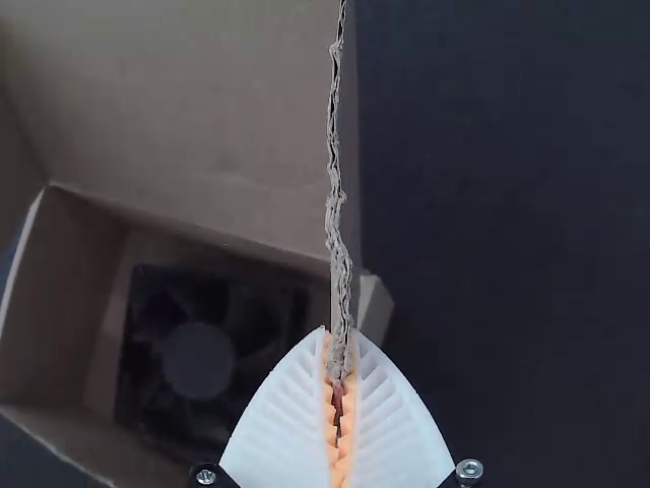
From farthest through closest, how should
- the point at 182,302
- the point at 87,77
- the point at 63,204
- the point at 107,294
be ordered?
the point at 107,294 > the point at 182,302 > the point at 63,204 > the point at 87,77

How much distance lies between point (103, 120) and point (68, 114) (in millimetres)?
20

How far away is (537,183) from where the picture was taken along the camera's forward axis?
282 millimetres

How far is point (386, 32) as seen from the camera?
31.3 centimetres

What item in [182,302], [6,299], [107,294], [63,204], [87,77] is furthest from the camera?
[107,294]

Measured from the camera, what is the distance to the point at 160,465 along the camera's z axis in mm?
270

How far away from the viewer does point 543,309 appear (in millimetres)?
273

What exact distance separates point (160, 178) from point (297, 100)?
0.082 meters

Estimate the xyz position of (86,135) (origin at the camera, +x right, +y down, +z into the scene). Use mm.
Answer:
(-104, -51, 211)

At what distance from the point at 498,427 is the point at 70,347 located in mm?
245

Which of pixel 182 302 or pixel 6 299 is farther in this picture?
pixel 182 302

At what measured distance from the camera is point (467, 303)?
0.926ft

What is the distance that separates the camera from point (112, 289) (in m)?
0.324

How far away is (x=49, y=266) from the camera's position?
0.262 m

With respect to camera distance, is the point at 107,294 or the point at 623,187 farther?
the point at 107,294

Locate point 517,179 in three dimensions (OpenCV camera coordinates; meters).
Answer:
(0.099, -0.041, 0.285)

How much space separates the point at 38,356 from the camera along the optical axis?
0.870 ft

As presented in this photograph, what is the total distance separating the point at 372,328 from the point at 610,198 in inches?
5.96

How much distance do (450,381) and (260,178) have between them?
0.149 m

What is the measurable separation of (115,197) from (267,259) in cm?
8.5

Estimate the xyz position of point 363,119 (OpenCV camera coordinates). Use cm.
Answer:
(1.7, -7.7, 30.7)

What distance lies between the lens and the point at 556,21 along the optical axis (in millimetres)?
291

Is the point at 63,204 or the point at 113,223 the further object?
the point at 113,223
